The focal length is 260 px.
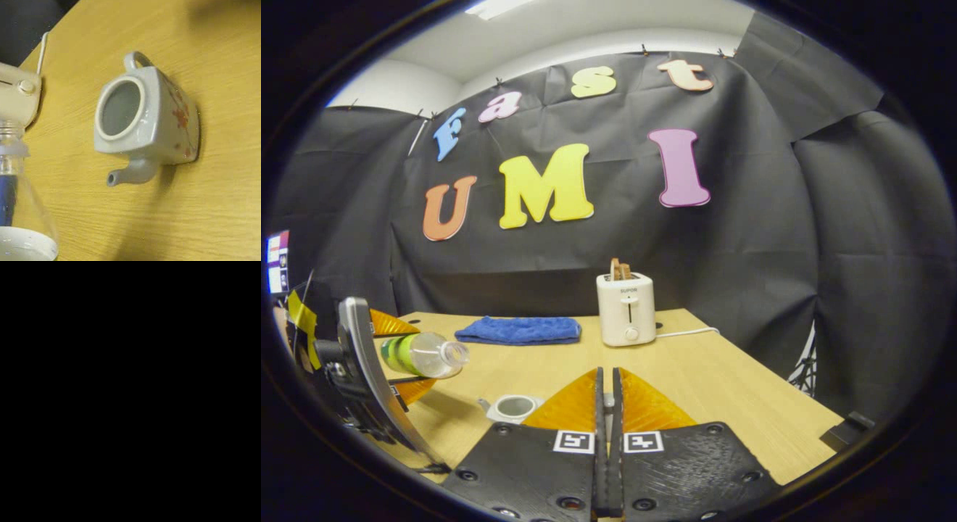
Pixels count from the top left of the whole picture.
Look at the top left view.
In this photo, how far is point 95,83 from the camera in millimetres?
332

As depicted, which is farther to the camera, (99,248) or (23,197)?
(99,248)

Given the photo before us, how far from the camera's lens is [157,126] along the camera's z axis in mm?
149

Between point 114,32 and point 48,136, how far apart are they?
0.691 feet

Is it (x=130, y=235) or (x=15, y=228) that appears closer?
(x=15, y=228)

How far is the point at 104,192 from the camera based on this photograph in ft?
0.803

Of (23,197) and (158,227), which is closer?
(23,197)

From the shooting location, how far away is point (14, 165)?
0.097 metres

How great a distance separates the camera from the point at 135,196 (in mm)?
215

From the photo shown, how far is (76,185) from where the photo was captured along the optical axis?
0.283m

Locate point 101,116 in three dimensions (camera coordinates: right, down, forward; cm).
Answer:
(-2.0, -1.0, 17.6)

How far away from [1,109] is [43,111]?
0.266ft

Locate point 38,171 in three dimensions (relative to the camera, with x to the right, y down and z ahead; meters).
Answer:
(-0.142, 0.073, 0.366)

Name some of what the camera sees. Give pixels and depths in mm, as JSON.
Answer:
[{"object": "white teapot", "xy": [148, 118], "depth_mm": 151}]

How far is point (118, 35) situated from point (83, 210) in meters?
0.255

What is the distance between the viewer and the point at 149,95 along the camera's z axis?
15.7 centimetres

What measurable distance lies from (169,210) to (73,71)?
296mm

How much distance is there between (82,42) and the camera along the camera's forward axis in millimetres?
405
